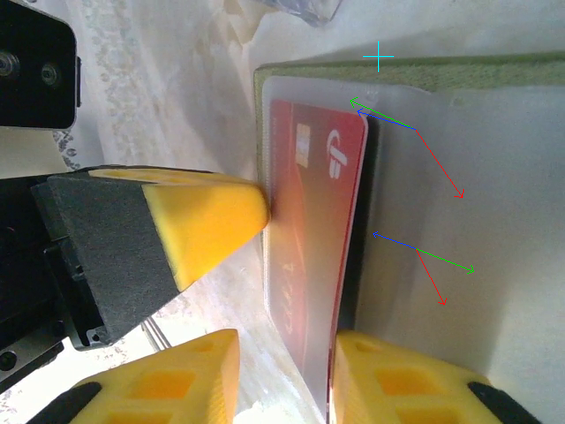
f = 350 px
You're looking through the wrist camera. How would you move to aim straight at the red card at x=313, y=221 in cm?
0.8 cm right; 2.9 cm up

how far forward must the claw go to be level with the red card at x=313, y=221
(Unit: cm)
about 1.7 cm

